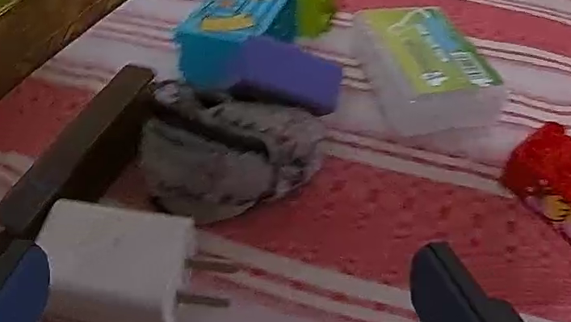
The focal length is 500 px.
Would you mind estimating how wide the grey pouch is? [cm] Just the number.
4.3
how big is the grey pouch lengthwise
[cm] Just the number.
6.2
